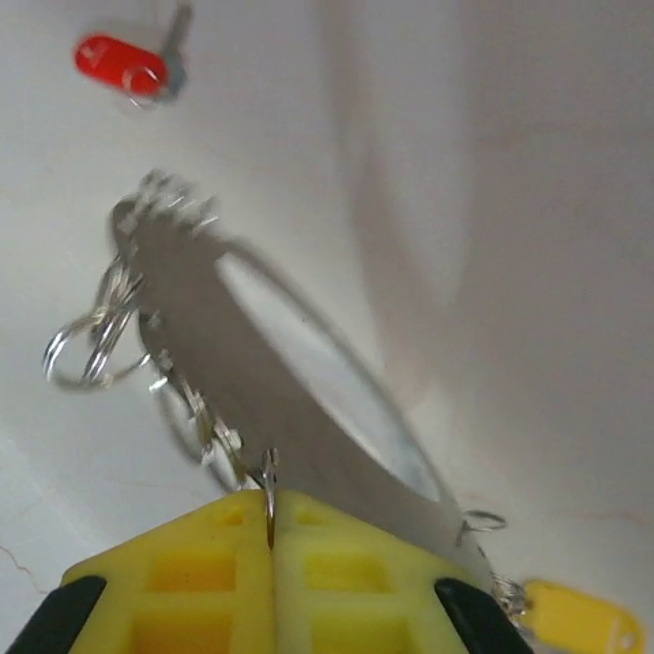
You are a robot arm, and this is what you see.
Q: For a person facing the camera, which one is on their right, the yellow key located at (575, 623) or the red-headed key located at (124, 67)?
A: The red-headed key.
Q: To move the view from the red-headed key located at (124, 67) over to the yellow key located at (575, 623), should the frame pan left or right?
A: Right.
